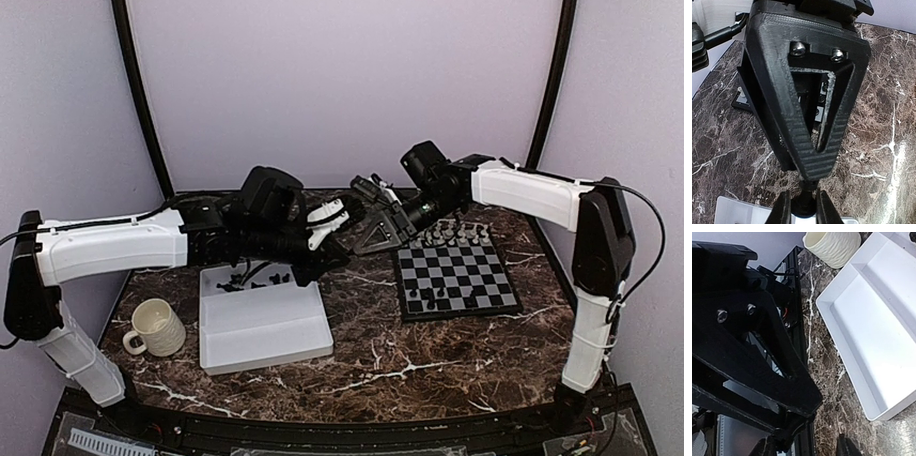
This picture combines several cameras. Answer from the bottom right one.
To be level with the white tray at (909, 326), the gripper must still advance 21 cm.
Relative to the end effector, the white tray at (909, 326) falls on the right.
